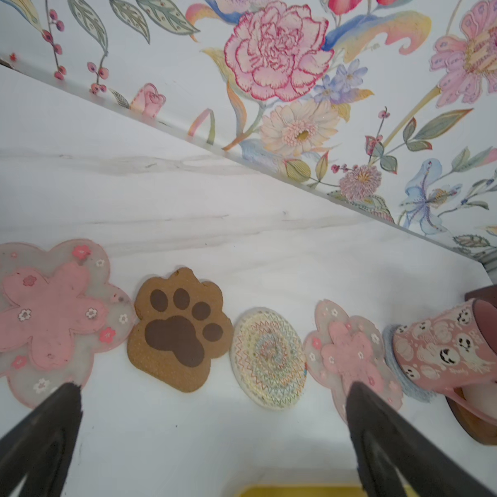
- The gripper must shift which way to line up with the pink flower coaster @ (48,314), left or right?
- Left.
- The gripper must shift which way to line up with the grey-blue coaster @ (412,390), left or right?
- Right.
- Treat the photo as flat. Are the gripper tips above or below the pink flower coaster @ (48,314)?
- The gripper tips appear below the pink flower coaster @ (48,314) in the photo.
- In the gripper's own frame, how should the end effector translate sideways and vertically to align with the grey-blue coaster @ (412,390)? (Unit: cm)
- To line the gripper up with the grey-blue coaster @ (412,390) in its own frame, it should move 28.6 cm right and 26.7 cm down.
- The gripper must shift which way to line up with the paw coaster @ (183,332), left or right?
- Left.
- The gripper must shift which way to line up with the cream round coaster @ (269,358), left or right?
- Right.
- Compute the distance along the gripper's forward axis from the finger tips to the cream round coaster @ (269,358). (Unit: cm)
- Around 17.5 cm to go.
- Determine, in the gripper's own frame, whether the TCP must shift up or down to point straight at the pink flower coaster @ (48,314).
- It's down in the gripper's frame.
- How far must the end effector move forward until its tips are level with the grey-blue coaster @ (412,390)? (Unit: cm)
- Around 20.0 cm forward.
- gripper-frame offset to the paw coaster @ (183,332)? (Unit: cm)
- In the end effector's own frame, reaching the paw coaster @ (183,332) takes a move of 3.1 cm left, 13.1 cm down and 17.0 cm forward.
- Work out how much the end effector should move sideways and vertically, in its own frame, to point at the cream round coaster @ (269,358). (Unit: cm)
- The gripper should go 6.8 cm right and 17.5 cm down.
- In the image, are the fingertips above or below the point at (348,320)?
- In the image, the fingertips are below the point at (348,320).
